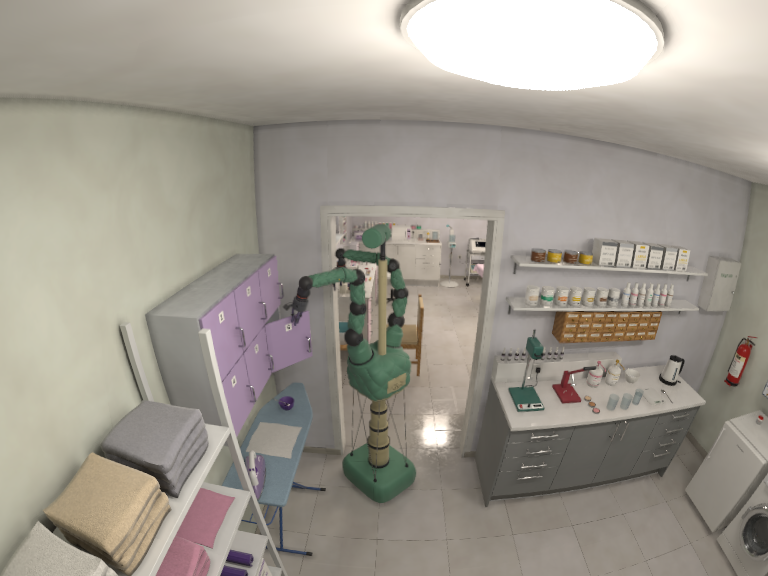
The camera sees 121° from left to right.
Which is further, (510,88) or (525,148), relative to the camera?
(525,148)

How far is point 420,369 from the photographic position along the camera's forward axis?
172.54 inches

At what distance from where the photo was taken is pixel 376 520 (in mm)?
2324

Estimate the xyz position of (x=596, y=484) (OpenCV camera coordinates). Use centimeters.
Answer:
(182.2, 168.5, 241.5)

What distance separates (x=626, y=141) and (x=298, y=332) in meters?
2.35

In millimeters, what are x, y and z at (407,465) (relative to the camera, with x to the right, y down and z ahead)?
(185, 1400, 2621)

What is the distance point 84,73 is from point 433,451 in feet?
11.15

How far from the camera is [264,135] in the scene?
6.976ft

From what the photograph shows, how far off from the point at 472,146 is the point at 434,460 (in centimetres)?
255.2

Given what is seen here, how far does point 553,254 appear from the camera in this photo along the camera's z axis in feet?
7.06

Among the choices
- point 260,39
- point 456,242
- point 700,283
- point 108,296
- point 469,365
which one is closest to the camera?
point 260,39

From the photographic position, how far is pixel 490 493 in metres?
2.34

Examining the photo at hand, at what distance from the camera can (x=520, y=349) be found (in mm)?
2571

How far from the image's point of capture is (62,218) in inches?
28.97

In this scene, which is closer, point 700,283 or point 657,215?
point 657,215

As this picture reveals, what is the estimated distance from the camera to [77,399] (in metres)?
0.79

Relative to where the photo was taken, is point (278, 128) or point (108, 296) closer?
point (108, 296)

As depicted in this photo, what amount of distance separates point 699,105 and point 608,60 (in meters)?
0.64

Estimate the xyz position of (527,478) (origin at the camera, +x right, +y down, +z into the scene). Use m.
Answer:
(1.034, 1.372, 2.221)

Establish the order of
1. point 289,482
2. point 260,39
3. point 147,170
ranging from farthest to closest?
point 289,482 → point 147,170 → point 260,39

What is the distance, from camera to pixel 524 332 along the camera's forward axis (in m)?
2.52

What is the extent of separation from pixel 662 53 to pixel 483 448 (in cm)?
285.5

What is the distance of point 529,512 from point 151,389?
270.5 cm
